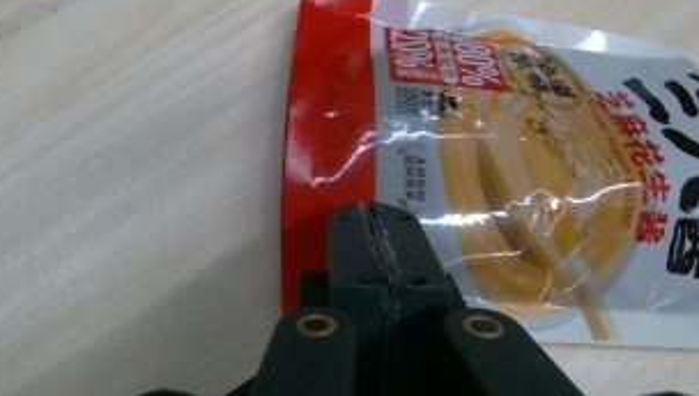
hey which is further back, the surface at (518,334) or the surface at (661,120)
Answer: surface at (661,120)
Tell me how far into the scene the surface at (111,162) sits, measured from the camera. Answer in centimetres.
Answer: 12.2
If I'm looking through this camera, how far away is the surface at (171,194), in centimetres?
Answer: 12.3
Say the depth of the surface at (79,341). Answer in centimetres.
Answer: 10.8
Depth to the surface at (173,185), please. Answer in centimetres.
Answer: 12.4
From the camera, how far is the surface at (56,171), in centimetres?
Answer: 11.9
